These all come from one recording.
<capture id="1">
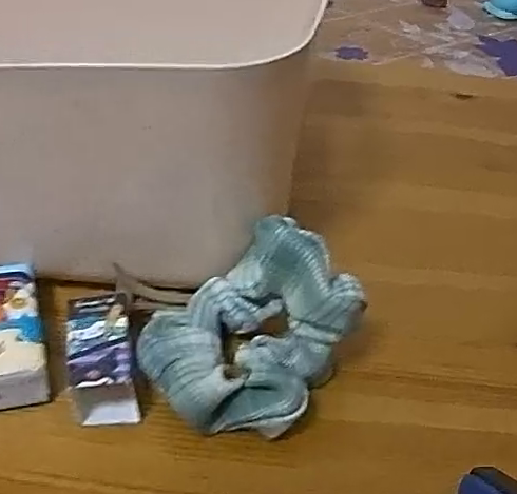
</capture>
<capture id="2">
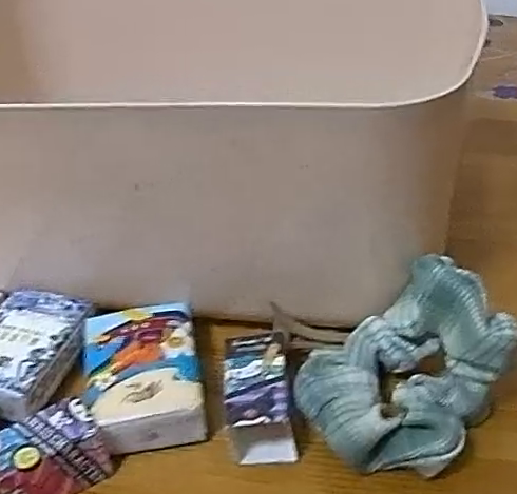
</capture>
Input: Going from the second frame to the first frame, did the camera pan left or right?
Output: right
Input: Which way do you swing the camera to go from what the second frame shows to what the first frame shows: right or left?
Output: right
